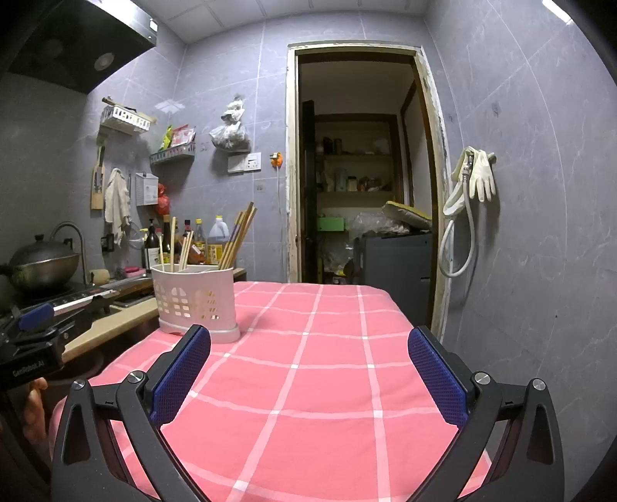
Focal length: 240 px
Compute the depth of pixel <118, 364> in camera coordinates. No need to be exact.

about 0.26 m

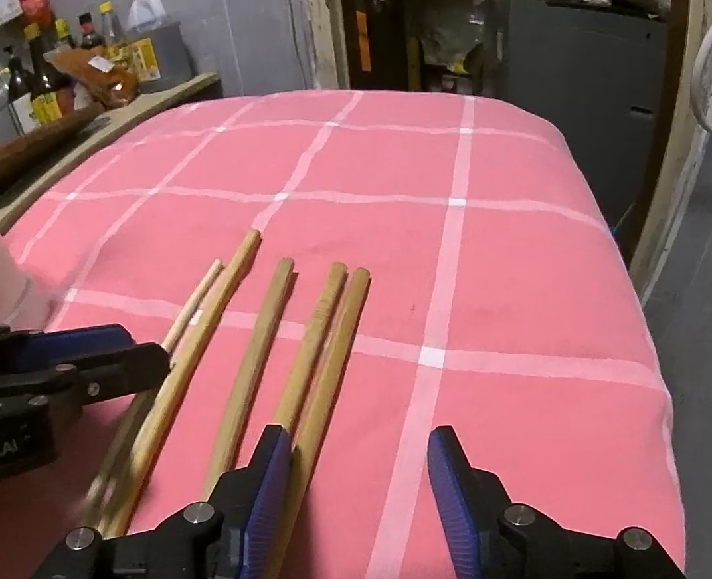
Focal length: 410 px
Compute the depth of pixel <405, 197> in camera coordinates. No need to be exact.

about 0.24 m

